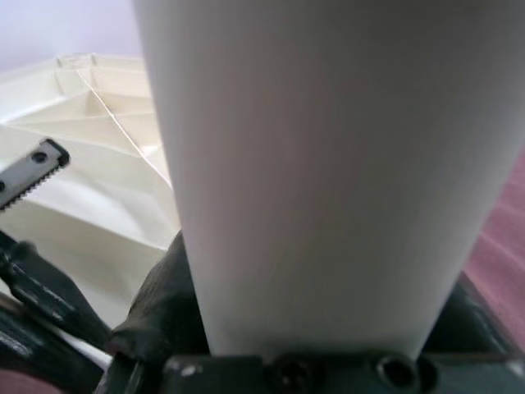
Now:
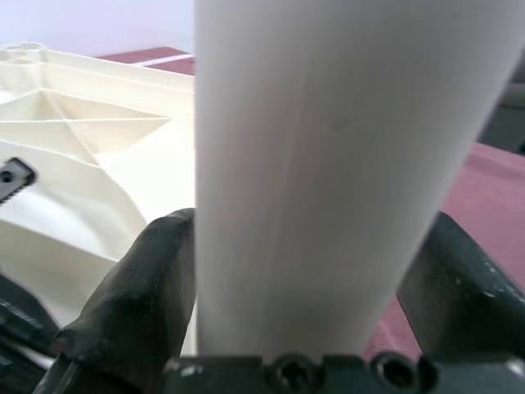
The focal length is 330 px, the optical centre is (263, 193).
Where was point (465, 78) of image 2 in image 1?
out of view
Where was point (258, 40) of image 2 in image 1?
out of view
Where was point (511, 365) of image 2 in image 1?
on the gripper
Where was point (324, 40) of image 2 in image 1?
out of view
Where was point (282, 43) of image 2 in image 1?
out of view
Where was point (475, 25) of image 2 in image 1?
out of view
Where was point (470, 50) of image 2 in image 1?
out of view
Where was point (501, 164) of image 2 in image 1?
out of view
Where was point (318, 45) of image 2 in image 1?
out of view
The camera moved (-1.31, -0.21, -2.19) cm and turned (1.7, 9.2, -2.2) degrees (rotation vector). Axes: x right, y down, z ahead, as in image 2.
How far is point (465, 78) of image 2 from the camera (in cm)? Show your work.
Same point in image 1: out of view, so can't triangulate
Depth by eye ≈ 4.3 cm
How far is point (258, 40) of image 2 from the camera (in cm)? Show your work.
Same point in image 1: out of view, so can't triangulate
Depth by eye ≈ 4.2 cm
